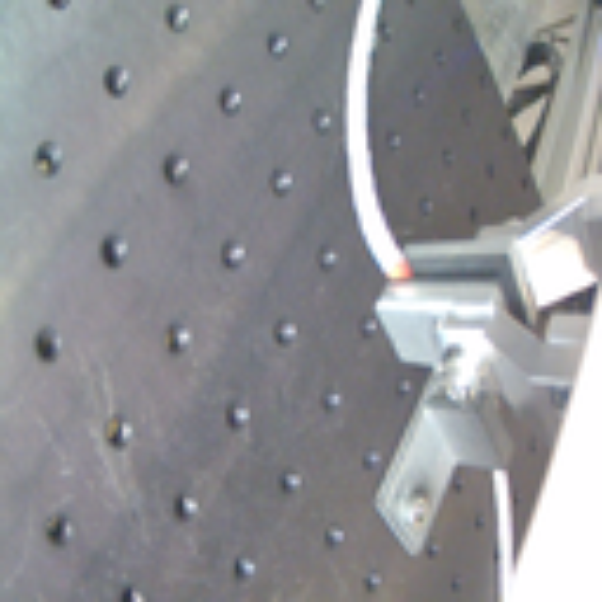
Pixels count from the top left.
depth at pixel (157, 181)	5.0 inches.
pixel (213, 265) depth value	5.4 inches.
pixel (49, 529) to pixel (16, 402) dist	1.0 inches.
